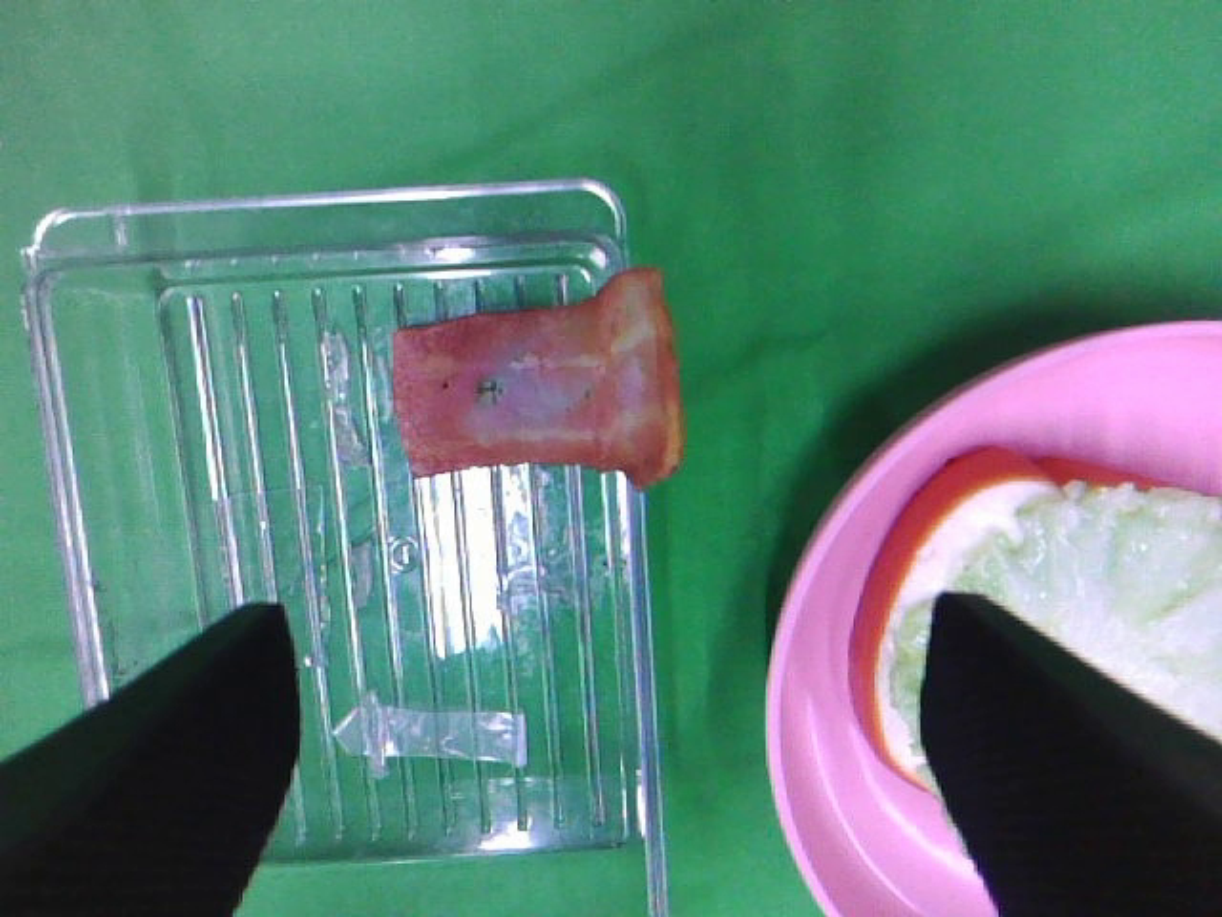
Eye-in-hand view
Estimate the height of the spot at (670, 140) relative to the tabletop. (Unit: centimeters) 0.0 cm
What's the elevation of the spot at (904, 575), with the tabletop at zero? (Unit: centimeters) 2.1 cm
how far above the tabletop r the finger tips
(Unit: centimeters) 14.5 cm
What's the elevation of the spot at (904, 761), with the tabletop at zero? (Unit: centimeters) 2.2 cm
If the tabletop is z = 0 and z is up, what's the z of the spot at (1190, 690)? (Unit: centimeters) 2.9 cm
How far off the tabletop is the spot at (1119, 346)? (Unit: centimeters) 3.2 cm
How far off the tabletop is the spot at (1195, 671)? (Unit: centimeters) 2.9 cm
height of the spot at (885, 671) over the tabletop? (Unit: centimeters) 2.3 cm
